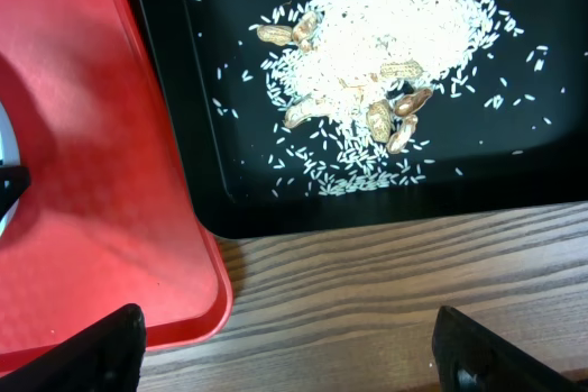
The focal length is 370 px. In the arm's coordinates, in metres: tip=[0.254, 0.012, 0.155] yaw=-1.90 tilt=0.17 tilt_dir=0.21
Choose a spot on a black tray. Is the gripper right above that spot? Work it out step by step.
Black tray: pixel (579, 20)
Going straight down, the gripper lands at: (310, 174)
Error right in the image ~ 0.151 m
Error up in the image ~ 0.096 m
Image right, in the arm's axes = (cos(yaw), sin(yaw)) = (cos(-1.90), sin(-1.90)) = (-0.323, -0.946)
Image up, in the arm's axes = (-sin(yaw), cos(yaw)) = (0.946, -0.323)
Move = error right * image right + error up * image up = 0.151 * (-0.323, -0.946) + 0.096 * (0.946, -0.323) = (0.042, -0.174) m
New position = tip + move = (0.254, 0.012) + (0.042, -0.174) = (0.296, -0.162) m
Length of the move = sqrt(0.042**2 + (-0.174)**2) = 0.179 m
Lined up (within 0.02 m)? 0.179 >= 0.02, so no
